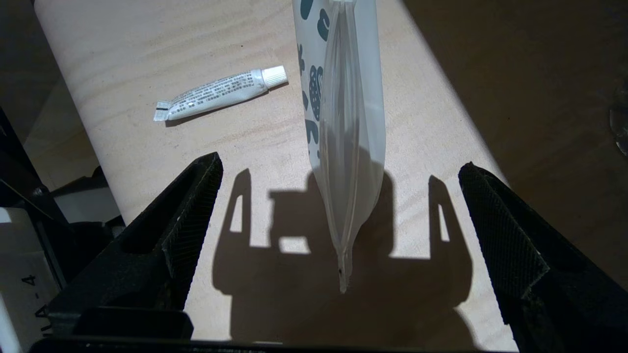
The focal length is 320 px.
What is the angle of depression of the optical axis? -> 83 degrees
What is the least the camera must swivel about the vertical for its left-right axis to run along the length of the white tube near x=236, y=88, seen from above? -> 15 degrees
